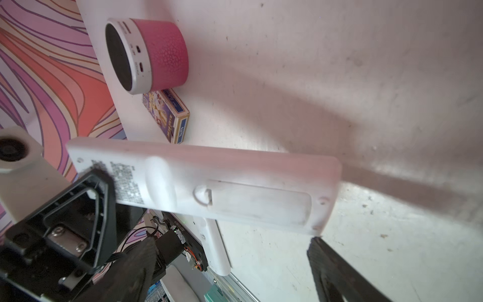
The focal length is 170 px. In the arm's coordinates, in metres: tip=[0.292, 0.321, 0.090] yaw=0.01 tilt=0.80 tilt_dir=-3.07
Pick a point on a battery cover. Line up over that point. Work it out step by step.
Battery cover: pixel (258, 201)
Where the gripper would land: (293, 183)
Error right in the image ≈ 0.002 m
Error up in the image ≈ 0.021 m, ignoring height (the point only appears below the landing spot because of the viewpoint)
Image right, in the arm's axes = (cos(yaw), sin(yaw)) = (cos(0.01), sin(0.01)) = (1.000, 0.010)
Image up, in the arm's axes = (-sin(yaw), cos(yaw)) = (-0.010, 1.000)
Move = error right × image right + error up × image up = 0.002 × (1.000, 0.010) + 0.021 × (-0.010, 1.000) = (0.002, 0.021) m
Target = tip + move = (0.292, 0.321) + (0.002, 0.021) = (0.294, 0.342) m
Length of the move = √(0.002² + 0.021²) = 0.021 m
Lined up already (within 0.02 m)? 0.021 ≥ 0.02, so no
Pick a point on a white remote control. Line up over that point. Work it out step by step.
White remote control: pixel (199, 183)
Where the gripper would land: (293, 183)
Error right in the image ≈ -0.029 m
Error up in the image ≈ 0.024 m
Image right, in the arm's axes = (cos(yaw), sin(yaw)) = (cos(0.01), sin(0.01)) = (1.000, 0.010)
Image up, in the arm's axes = (-sin(yaw), cos(yaw)) = (-0.010, 1.000)
Move = error right × image right + error up × image up = -0.029 × (1.000, 0.010) + 0.024 × (-0.010, 1.000) = (-0.029, 0.024) m
Target = tip + move = (0.292, 0.321) + (-0.029, 0.024) = (0.263, 0.345) m
Length of the move = √((-0.029)² + 0.024²) = 0.038 m
Lined up already (within 0.02 m)? 0.038 ≥ 0.02, so no
